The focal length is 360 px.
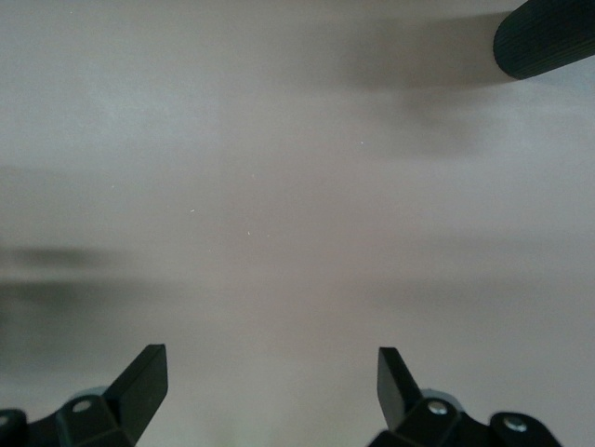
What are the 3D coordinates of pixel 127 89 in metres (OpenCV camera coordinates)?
(-0.259, -0.204, 0.538)

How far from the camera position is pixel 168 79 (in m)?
0.535

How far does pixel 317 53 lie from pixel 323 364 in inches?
19.55

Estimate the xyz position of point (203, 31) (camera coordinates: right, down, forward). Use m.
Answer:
(-0.141, -0.283, 0.522)

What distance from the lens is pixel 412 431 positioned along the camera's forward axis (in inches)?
3.77

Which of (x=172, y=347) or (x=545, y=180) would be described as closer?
(x=545, y=180)

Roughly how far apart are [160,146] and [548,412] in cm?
78.9

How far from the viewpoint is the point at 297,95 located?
1.759 ft

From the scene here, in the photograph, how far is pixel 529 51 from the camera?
441 mm

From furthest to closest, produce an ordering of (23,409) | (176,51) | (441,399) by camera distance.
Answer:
(23,409) → (176,51) → (441,399)

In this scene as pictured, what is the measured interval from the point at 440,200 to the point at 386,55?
23.3 cm

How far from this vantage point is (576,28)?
1.143ft

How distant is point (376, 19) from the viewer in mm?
516

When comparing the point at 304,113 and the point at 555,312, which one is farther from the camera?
the point at 555,312

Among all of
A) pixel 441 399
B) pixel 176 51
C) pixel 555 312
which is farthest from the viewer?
pixel 555 312

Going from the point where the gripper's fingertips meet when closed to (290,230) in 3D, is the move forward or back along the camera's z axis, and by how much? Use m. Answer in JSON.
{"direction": "forward", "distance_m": 0.409}

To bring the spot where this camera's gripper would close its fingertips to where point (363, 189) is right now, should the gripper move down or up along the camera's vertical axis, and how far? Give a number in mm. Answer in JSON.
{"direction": "up", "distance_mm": 115}

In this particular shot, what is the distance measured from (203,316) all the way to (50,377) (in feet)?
0.984

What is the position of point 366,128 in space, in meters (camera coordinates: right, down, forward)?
(0.101, -0.146, 0.543)

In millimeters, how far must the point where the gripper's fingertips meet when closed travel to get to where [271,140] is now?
430

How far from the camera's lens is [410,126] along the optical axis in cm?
54.1

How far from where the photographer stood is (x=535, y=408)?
2.031 ft

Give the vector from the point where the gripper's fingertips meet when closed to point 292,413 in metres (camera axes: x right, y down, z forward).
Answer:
(-0.002, 0.270, 0.465)

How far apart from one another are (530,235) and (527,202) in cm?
5.3

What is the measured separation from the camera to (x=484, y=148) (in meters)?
0.545

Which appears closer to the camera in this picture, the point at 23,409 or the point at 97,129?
the point at 97,129

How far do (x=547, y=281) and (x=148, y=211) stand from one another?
0.654m
